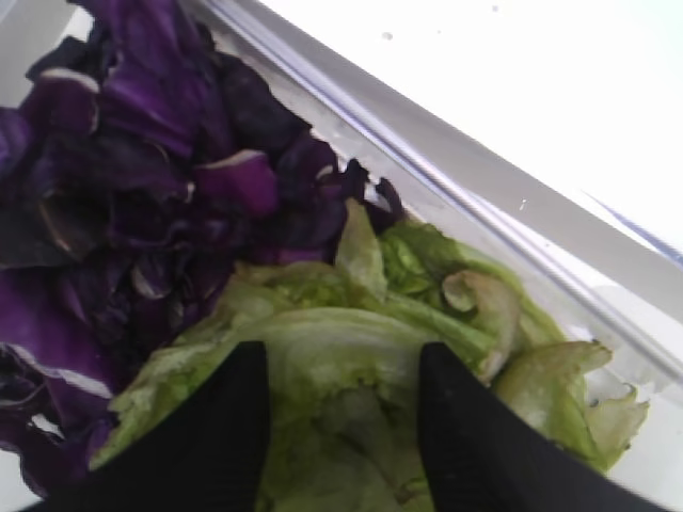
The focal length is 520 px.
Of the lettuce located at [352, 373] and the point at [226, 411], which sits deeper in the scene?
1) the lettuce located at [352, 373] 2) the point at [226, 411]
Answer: 1)
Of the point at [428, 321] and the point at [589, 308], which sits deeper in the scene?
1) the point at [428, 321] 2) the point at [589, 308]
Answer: 2)
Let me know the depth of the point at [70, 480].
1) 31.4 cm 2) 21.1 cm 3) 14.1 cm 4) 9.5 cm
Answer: 3)
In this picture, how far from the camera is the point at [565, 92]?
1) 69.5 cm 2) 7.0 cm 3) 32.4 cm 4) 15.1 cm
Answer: 4)
